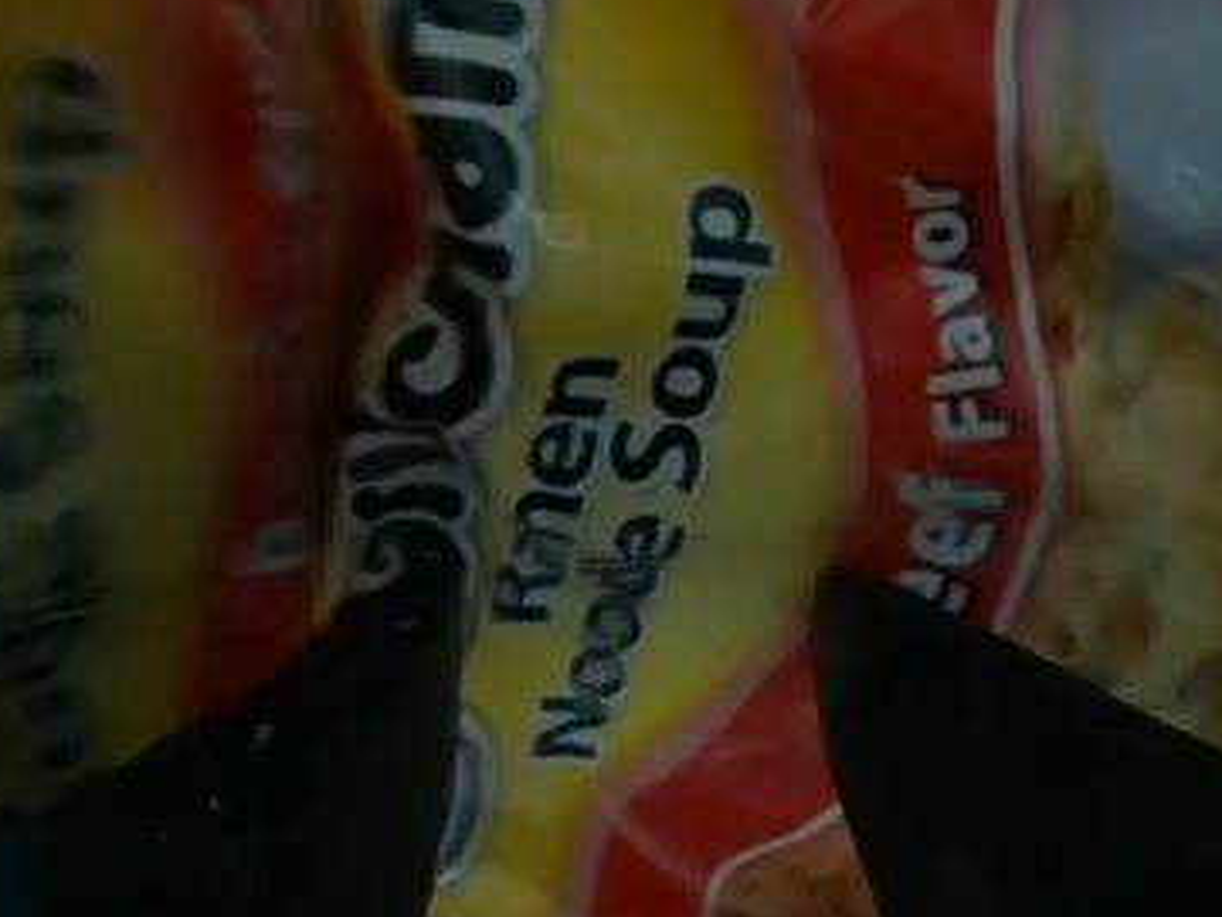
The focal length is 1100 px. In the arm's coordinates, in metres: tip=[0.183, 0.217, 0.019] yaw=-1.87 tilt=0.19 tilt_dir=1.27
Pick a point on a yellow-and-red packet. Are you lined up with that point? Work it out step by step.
Yellow-and-red packet: pixel (646, 490)
Going straight down, the gripper lands at: (654, 623)
Error right in the image ≈ -0.002 m
Error up in the image ≈ 0.015 m
Image right, in the arm's axes = (cos(yaw), sin(yaw)) = (cos(-1.87), sin(-1.87)) = (-0.295, -0.956)
Image up, in the arm's axes = (-sin(yaw), cos(yaw)) = (0.956, -0.295)
Move = error right × image right + error up × image up = -0.002 × (-0.295, -0.956) + 0.015 × (0.956, -0.295) = (0.015, -0.003) m
Goal = tip + move = (0.183, 0.217) + (0.015, -0.003) = (0.198, 0.214) m
Distance to move = √(0.015² + (-0.003)²) = 0.015 m
Lined up (within 0.02 m)? 0.015 < 0.02, so yes
